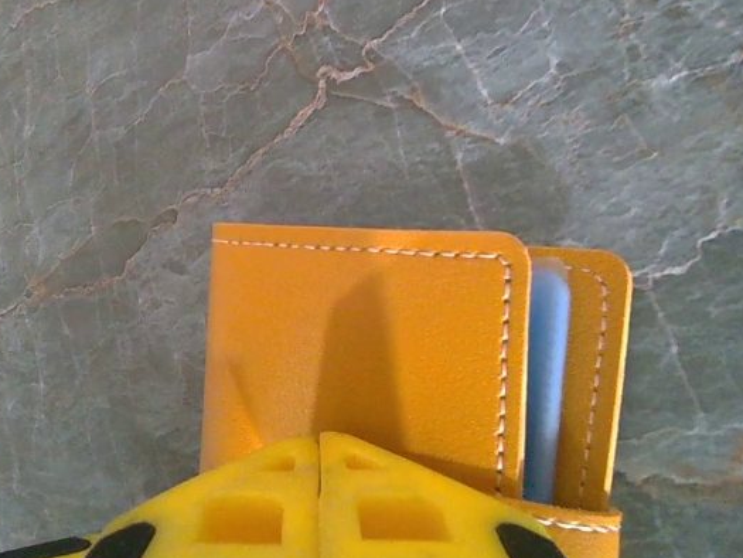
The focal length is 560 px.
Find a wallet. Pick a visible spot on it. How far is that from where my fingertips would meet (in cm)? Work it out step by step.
Where the fingertips would meet: pixel (326, 464), depth ≈ 9.3 cm
Wallet: pixel (385, 337), depth ≈ 8.9 cm
Ahead = object depth - fingertip depth = 8.9 - 9.3 = -0.4 cm
Right of the fingertips ≈ 1.0 cm
Down from the fingertips ≈ -2.2 cm
Distance = √(ahead² + right² + down²) = √((-0.4)² + 1.0² + (-2.2)²) = 2.4 cm
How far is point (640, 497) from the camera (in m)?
0.087
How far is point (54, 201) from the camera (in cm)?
18.1
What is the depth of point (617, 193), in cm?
9.2
